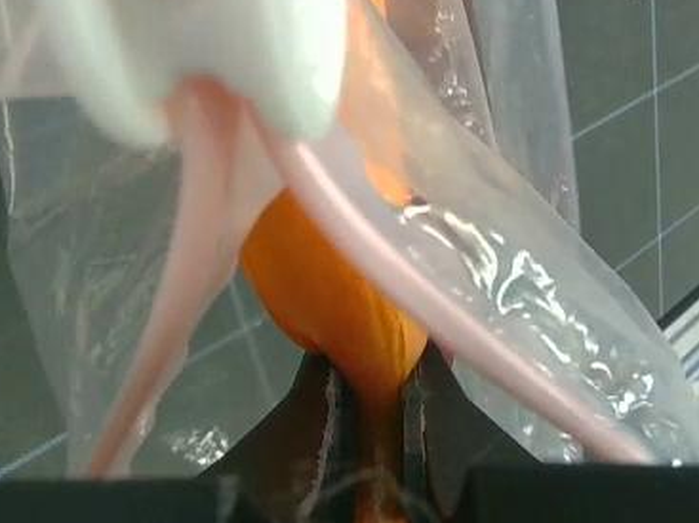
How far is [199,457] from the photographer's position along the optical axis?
32.8 cm

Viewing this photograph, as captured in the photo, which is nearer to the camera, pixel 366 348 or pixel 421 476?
pixel 421 476

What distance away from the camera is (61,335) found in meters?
0.268

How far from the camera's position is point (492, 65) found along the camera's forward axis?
362mm

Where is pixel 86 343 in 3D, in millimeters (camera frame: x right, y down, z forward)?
(-92, 29, 267)

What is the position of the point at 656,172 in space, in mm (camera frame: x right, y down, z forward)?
(208, -61, 492)

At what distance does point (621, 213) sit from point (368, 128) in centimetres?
41.2

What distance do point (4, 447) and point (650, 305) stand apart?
431 millimetres

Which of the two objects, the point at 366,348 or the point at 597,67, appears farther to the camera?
the point at 597,67

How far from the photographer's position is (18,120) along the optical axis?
0.246 metres

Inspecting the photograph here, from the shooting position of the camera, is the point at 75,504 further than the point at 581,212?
No

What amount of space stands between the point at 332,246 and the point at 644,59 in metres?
0.412

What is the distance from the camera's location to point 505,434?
0.090 metres

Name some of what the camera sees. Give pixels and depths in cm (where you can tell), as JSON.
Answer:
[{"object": "pink zipper", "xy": [435, 297]}, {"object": "hot dog", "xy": [359, 309], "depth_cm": 10.9}]

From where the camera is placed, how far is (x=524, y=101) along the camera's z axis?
1.296 ft

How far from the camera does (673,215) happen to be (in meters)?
0.522

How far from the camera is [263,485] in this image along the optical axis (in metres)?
0.074

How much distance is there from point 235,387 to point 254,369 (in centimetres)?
1.1
